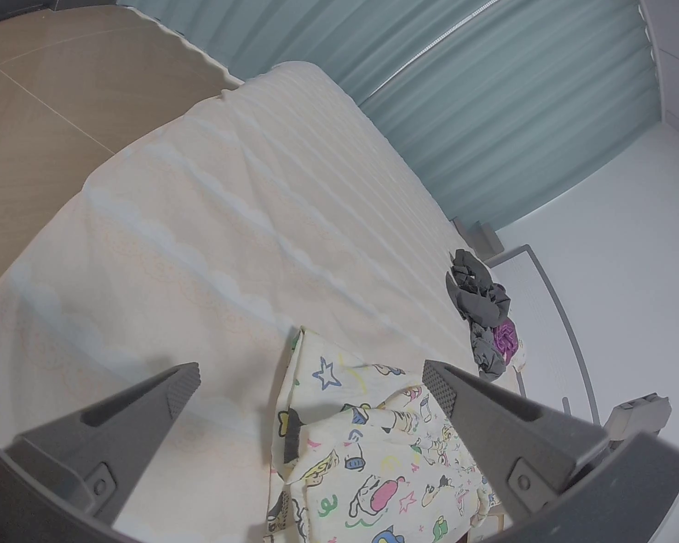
<question>What's the range from the camera to the spot at pixel 101,305 in centimeters? Leave out the unit.</question>
<answer>8.9</answer>
<question>Which of the spot at pixel 519,200 or the spot at pixel 375,153 is the shorter distance from the camera?</question>
<answer>spot at pixel 375,153</answer>
<question>Does the spot at pixel 419,305 or the spot at pixel 90,227 sit farther from the camera?</question>
<answer>spot at pixel 419,305</answer>
<question>How far away does the spot at pixel 352,424 sit from the point where this was shot in centimeters? Leave out the unit.</question>
<answer>14.9</answer>
<question>What depth would a depth sensor at the camera report for the spot at pixel 526,216 in centimeters? Leave out the unit.</question>
<answer>182.9</answer>
